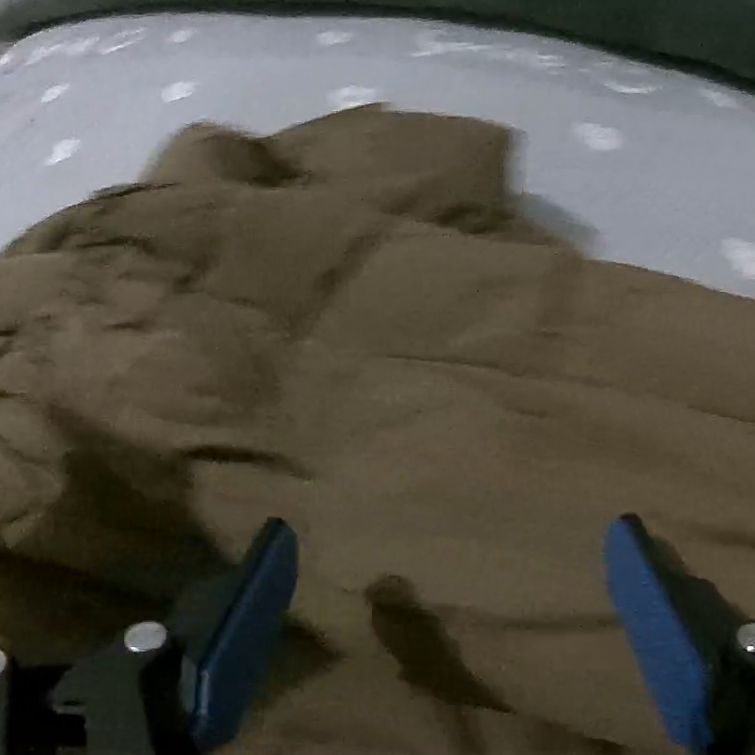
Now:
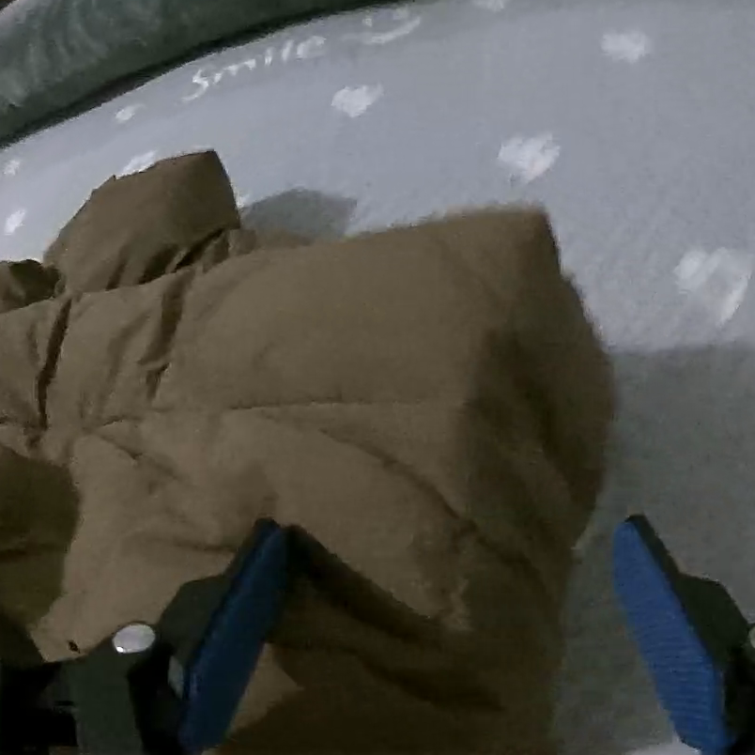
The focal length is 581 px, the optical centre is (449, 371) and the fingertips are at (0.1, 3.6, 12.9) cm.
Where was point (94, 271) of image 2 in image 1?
[382, 191]
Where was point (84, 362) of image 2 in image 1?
[412, 287]
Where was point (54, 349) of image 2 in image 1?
[356, 257]
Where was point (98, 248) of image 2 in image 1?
[389, 170]
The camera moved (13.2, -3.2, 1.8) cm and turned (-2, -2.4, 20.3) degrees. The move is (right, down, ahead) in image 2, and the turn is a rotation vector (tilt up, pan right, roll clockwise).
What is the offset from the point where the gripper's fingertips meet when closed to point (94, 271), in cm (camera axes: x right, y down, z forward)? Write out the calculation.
Same point in image 1: (382, 191)
Lens distortion: too large to triangulate
Depth by eye ~ 26.7 cm
Right of the camera ~ -19.1 cm
Down from the camera ~ -5.4 cm
Offset = (right, down, depth) - fingertips = (-19.1, -5.4, 26.7) - (0.1, 3.6, 12.9) = (-19.2, -9.0, 13.8) cm
Between the fingers? no
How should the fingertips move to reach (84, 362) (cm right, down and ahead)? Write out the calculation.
Same point in image 1: (412, 287)
Lens distortion: too large to triangulate
Depth by eye ~ 19.1 cm
Right of the camera ~ -14.0 cm
Down from the camera ~ -0.4 cm
Offset = (right, down, depth) - fingertips = (-14.0, -0.4, 19.1) - (0.1, 3.6, 12.9) = (-14.1, -4.0, 6.2) cm
Between the fingers? no
